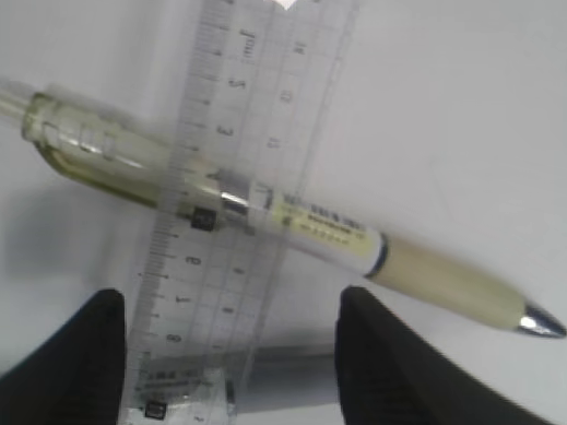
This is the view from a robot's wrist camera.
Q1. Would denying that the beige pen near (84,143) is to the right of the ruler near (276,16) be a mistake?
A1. no

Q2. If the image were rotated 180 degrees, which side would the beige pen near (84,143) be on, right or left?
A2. right

